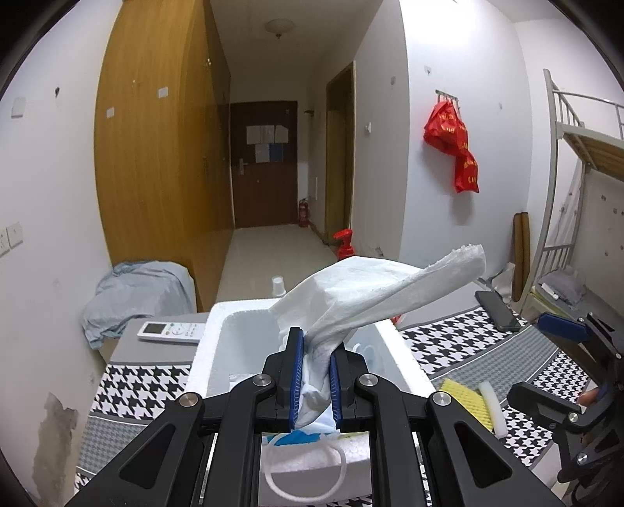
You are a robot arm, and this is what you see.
### Looking from the camera, how much further away is the white foam box located at column 406, row 363 than the spot at column 309, row 367?
6.0 centimetres

### How much distance lies between the spot at column 325, row 119 and the crumpled white tissue located at column 374, row 293, point to point?
293.8 centimetres

### Please tell me whether the spot at column 266, row 335 or the crumpled white tissue located at column 374, row 293 is farther from the camera.
The spot at column 266, row 335

### How distant is the remote control located at column 172, row 332 from the white foam box located at column 406, row 363?
41.6 centimetres

### What depth does the camera see the remote control located at column 172, row 332 at?
39.5 centimetres

